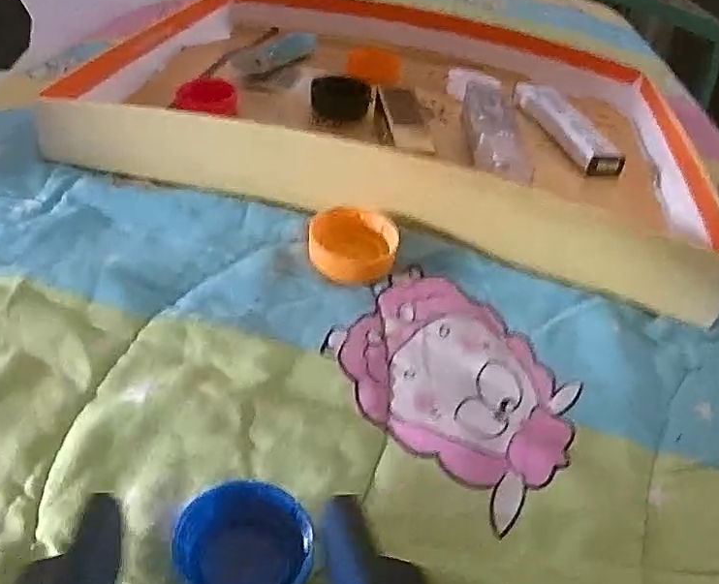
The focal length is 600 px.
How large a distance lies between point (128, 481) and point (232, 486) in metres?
0.030

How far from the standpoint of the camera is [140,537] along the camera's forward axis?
0.408 feet

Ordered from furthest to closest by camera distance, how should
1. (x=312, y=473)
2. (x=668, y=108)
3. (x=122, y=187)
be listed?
(x=668, y=108)
(x=122, y=187)
(x=312, y=473)

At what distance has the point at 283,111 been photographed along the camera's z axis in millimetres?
289

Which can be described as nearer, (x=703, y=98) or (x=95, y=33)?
(x=95, y=33)

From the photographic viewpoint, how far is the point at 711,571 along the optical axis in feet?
0.450

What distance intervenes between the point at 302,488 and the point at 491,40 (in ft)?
1.122

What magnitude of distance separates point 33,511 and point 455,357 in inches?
5.05

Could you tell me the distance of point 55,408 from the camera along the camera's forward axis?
14.9cm

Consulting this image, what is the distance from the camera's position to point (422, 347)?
184 millimetres

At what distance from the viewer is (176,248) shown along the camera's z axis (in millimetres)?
206

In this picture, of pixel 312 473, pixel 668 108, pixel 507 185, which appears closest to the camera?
pixel 312 473

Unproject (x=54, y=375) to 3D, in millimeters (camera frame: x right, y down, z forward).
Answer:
(-88, 24, 157)

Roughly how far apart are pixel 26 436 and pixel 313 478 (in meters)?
0.079

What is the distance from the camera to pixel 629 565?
0.448ft

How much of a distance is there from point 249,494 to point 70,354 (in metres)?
0.077

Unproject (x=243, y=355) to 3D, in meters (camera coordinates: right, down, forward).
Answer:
(-0.034, 0.019, 0.171)

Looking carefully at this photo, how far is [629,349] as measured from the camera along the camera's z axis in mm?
198

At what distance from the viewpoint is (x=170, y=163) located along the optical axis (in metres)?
0.229

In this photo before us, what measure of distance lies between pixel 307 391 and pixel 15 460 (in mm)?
83

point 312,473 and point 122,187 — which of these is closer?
point 312,473

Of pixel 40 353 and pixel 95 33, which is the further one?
pixel 95 33

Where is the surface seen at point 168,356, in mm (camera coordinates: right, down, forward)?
(-56, 19, 168)
